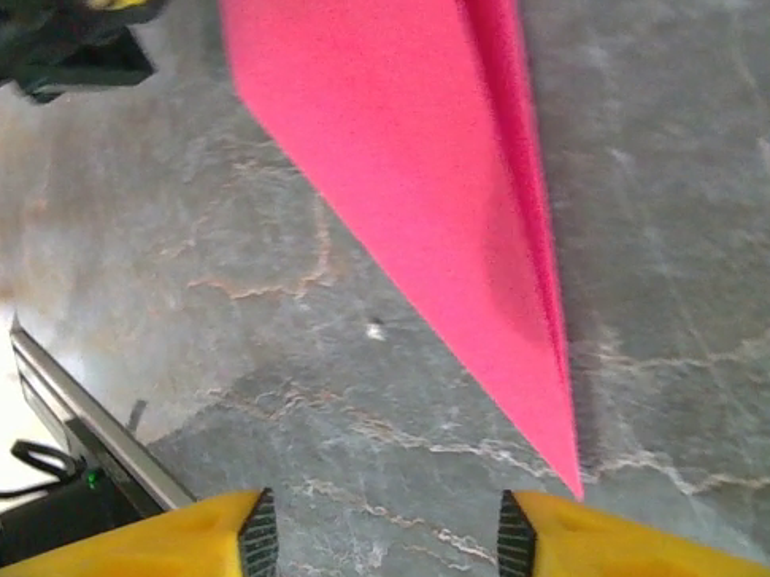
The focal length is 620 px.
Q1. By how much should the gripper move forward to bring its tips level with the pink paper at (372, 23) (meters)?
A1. The forward offset of the pink paper at (372, 23) from the gripper's fingertips along the gripper's axis is 0.065 m.

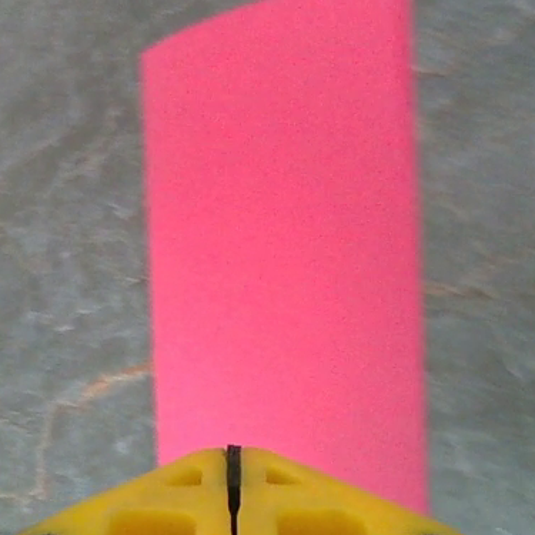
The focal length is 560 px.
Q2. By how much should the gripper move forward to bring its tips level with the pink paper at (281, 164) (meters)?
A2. The forward offset of the pink paper at (281, 164) from the gripper's fingertips along the gripper's axis is 0.093 m.

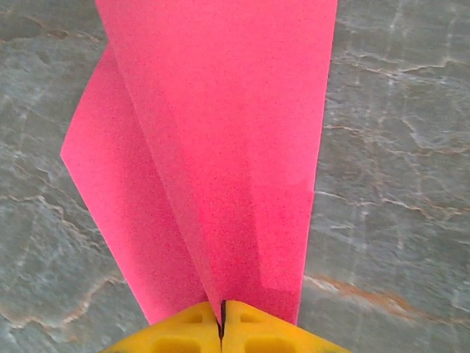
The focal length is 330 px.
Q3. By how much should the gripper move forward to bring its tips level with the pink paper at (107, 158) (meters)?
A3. The forward offset of the pink paper at (107, 158) from the gripper's fingertips along the gripper's axis is 0.045 m.

